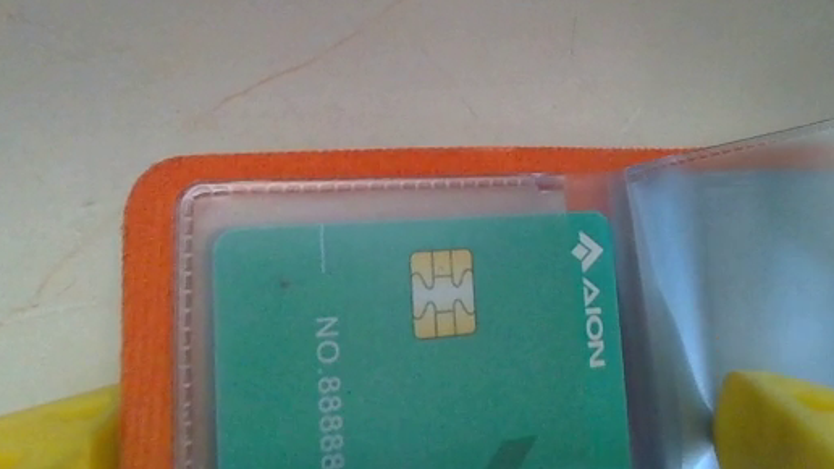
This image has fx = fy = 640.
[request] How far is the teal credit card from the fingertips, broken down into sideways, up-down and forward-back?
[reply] The fingertips need to go 3 mm left, 13 mm up and 10 mm back.
